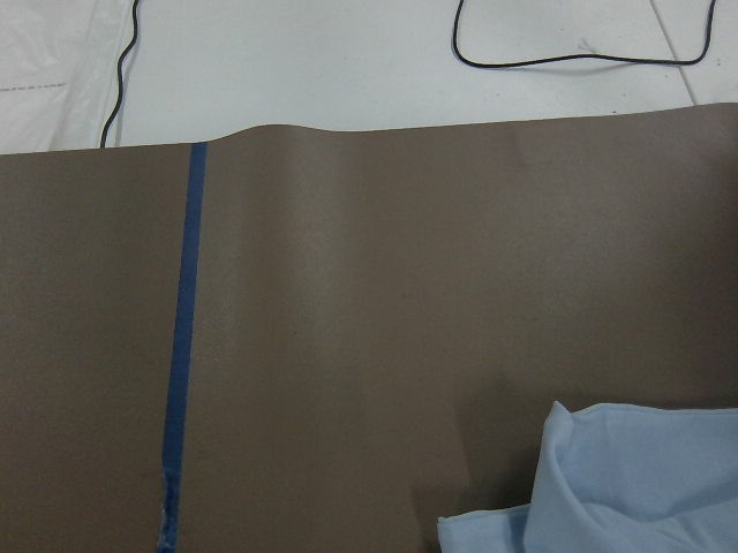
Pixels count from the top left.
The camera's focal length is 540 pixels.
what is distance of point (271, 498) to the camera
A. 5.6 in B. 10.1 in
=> B
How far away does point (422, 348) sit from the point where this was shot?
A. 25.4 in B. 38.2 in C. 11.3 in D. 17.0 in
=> C
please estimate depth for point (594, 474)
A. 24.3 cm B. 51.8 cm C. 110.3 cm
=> A
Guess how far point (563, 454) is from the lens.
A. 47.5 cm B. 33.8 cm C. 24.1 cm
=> C
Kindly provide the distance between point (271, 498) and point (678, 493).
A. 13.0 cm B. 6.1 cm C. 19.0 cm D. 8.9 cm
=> C
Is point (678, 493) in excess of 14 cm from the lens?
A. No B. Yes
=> B
